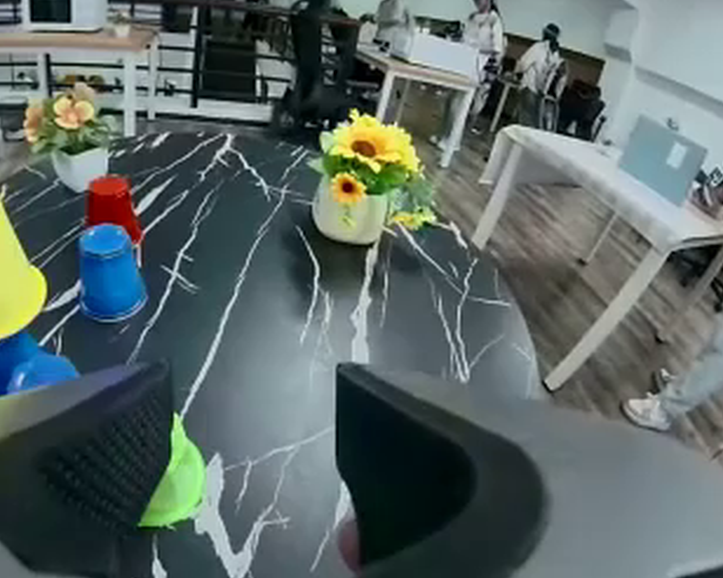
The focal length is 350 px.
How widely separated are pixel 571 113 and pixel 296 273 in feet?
16.111

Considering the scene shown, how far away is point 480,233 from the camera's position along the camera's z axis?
186.6 centimetres

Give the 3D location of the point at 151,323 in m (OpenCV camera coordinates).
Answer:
(-0.206, 0.044, 0.322)

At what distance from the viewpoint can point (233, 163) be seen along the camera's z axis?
1.980 feet

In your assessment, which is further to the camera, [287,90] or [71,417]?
[287,90]

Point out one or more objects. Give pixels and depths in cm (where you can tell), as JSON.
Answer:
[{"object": "green cup", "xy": [170, 478]}, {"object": "sunflower pot", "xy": [367, 177], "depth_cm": 42.0}]

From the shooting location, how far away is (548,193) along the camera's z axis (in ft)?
11.212

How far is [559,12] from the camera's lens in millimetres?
3811

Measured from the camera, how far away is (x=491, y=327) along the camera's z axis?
0.490 m

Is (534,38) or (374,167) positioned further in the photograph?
(534,38)

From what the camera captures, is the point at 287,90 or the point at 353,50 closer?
the point at 287,90

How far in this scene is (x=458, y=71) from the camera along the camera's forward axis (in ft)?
8.785

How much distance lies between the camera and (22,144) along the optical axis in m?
1.535

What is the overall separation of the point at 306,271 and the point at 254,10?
2.796 m

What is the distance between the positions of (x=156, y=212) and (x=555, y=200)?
3.660m

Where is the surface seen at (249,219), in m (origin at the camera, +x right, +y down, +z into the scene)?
(-0.160, -0.098, 0.494)

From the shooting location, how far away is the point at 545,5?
388.9cm

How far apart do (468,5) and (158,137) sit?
235.65 inches
